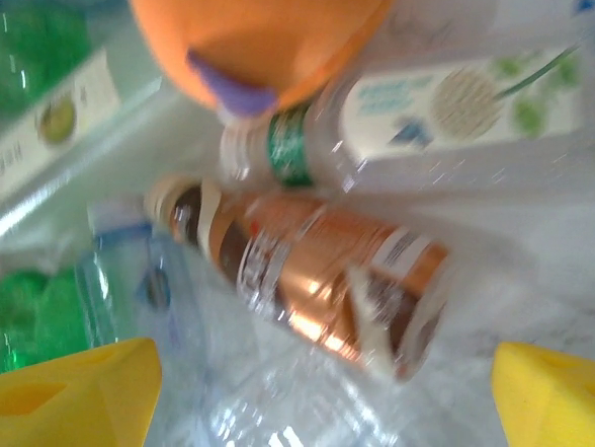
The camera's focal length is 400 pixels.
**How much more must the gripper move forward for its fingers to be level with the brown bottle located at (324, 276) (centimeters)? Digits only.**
5.3

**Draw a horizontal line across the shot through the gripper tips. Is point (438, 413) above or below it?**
below

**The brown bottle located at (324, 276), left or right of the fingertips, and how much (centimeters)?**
left: 0.1

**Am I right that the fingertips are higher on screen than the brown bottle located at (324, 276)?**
no

